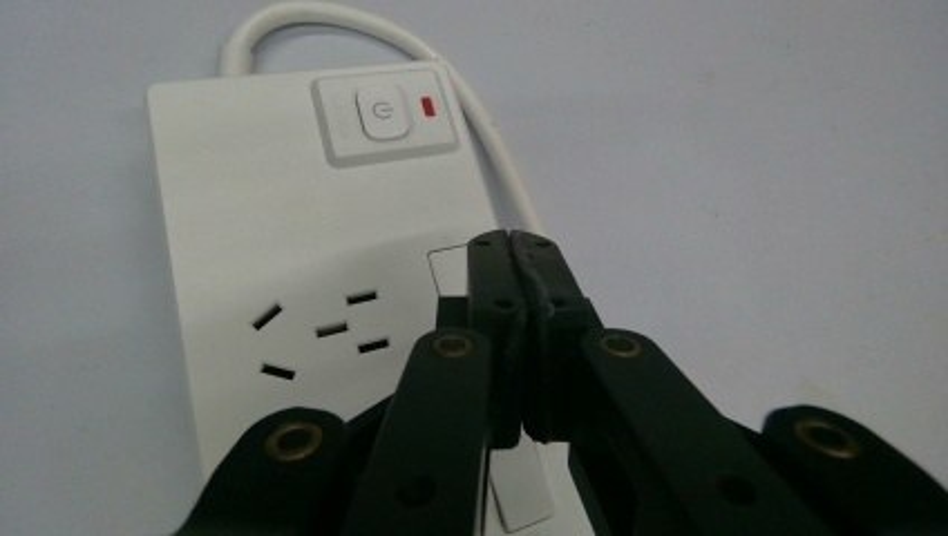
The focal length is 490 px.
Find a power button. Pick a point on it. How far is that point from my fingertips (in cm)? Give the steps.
Where the fingertips would meet: pixel (515, 300), depth ≈ 11.4 cm
Power button: pixel (381, 99), depth ≈ 14.1 cm
Ahead = object depth - fingertip depth = 14.1 - 11.4 = 2.7 cm
Right of the fingertips ≈ -3.7 cm
Down from the fingertips ≈ -5.7 cm
Total distance = √(ahead² + right² + down²) = √(2.7² + (-3.7)² + (-5.7)²) = 7.3 cm
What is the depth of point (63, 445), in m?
0.12
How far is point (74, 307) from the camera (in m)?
0.13
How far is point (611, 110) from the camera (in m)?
0.20
